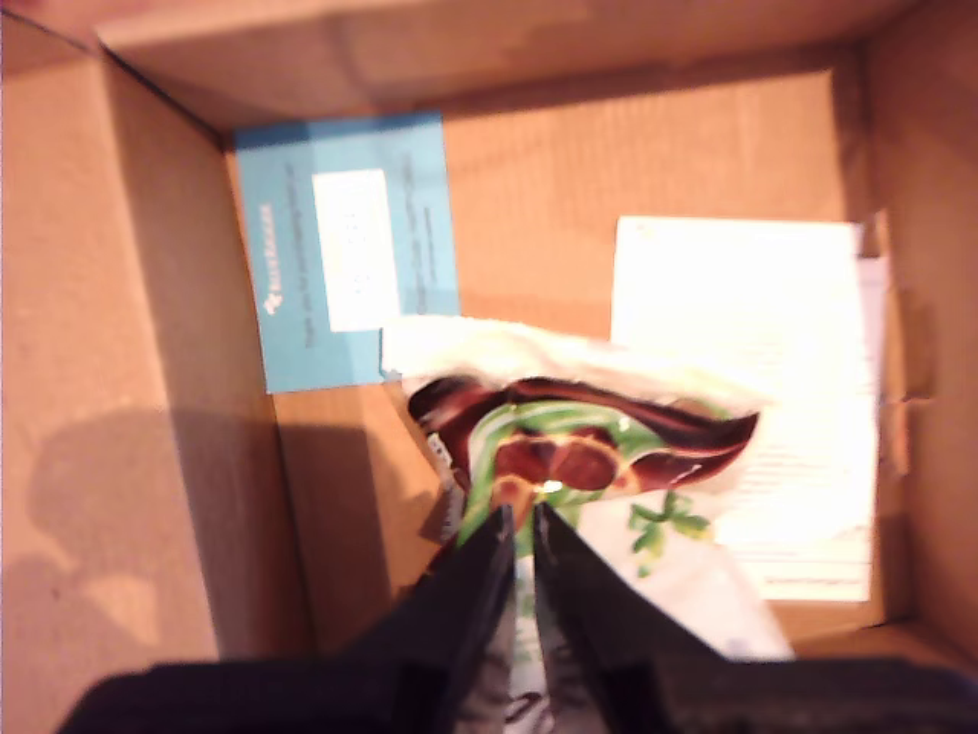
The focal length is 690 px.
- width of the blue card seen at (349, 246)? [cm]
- ~6 centimeters
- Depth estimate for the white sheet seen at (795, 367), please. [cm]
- ~23 centimeters
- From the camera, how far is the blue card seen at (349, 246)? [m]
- ~0.22 meters
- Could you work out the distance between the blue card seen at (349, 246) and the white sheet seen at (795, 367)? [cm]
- ~15 centimeters
